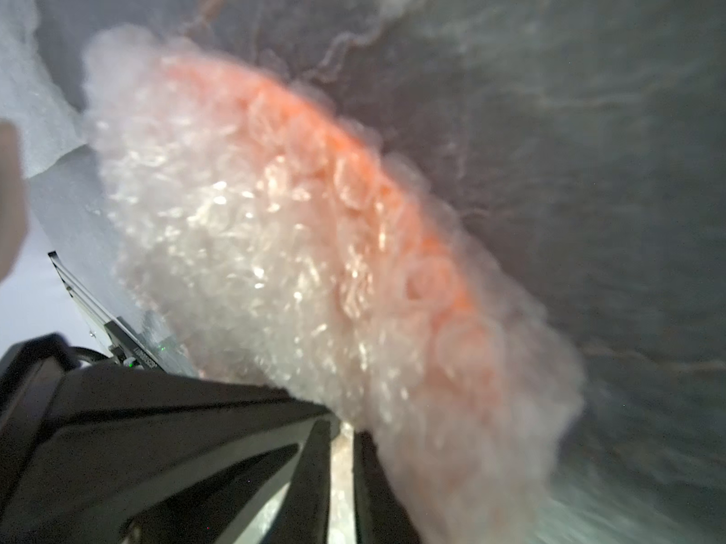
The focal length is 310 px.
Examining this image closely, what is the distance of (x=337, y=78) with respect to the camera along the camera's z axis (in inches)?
2.49

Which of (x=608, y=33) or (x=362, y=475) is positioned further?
(x=362, y=475)

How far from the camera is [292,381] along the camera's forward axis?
9.5 centimetres

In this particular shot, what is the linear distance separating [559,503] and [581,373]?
0.131 feet

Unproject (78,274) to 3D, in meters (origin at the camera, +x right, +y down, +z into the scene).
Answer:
(-0.371, 0.003, 0.363)

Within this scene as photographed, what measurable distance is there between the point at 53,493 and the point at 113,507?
14mm

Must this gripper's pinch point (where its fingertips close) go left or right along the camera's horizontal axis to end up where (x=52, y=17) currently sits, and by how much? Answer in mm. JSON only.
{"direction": "left", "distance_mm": 117}

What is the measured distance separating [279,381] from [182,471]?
0.108ft

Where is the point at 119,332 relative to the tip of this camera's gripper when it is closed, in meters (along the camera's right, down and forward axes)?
(-0.297, 0.022, 0.259)

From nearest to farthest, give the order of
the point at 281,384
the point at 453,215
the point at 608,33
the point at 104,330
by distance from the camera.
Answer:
the point at 608,33, the point at 453,215, the point at 281,384, the point at 104,330

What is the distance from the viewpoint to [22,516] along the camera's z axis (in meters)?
0.06

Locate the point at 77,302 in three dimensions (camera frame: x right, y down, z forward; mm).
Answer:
(-468, 46, 457)

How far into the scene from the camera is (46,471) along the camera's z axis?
67 millimetres

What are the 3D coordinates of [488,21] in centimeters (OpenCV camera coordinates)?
(1.9, -3.6, 4.9)

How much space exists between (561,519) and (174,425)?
0.10 meters

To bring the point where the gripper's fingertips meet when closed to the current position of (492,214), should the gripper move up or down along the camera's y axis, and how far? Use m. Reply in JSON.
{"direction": "up", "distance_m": 0.060}

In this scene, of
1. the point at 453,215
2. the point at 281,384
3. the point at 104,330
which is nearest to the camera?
the point at 453,215

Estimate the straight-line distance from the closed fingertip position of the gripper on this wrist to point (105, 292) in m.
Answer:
0.35

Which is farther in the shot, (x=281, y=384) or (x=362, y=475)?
(x=281, y=384)

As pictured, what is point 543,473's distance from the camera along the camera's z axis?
3.07 inches

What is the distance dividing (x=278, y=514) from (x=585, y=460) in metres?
0.07

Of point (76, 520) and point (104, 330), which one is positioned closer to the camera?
point (76, 520)

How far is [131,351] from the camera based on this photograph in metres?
0.35

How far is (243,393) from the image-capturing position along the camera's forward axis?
0.306 ft

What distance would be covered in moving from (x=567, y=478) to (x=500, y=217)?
6.2cm

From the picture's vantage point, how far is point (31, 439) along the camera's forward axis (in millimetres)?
73

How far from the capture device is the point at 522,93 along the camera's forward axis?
0.05 m
